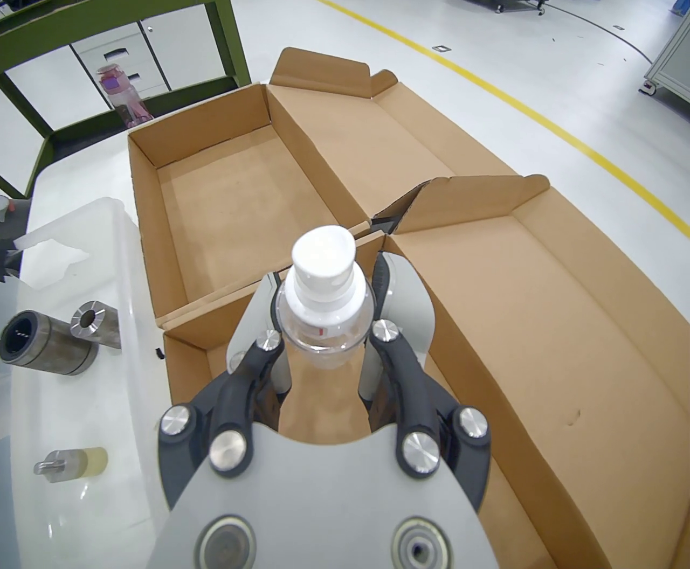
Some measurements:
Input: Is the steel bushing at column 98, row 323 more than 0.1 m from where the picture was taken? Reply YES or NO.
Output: YES.
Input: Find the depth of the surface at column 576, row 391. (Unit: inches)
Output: About 7.1 in.
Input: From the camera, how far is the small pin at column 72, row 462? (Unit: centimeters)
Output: It's 19.6 cm away.
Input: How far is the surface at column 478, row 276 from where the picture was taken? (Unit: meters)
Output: It's roughly 0.228 m from the lens.
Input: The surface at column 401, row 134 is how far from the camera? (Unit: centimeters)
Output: 40.1 cm.
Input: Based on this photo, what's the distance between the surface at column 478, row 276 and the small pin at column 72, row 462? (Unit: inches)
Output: Straight line: 15.2 in.
